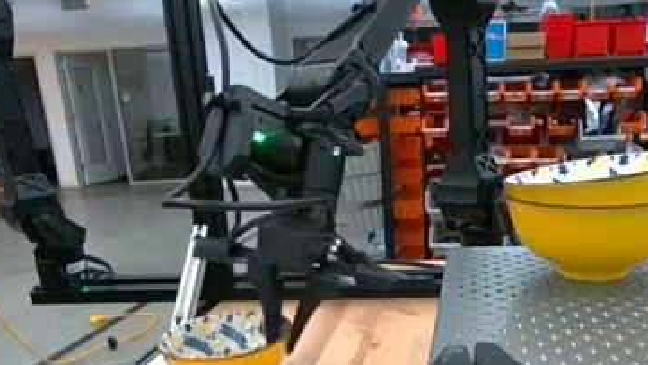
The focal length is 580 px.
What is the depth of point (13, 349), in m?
2.83
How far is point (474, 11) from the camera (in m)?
0.67
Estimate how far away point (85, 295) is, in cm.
83.3
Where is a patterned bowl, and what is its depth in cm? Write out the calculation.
Position in the image: (219, 356)
Edge pixels: (167, 361), (285, 349)
Size in the image = √((285 − 167)² + (361 − 349)²) = 119 px
Real size ≈ 10.4 cm
Distance from the camera = focal length × real size ÷ size in the image = 580 × 10.4 ÷ 119 = 50.7 cm
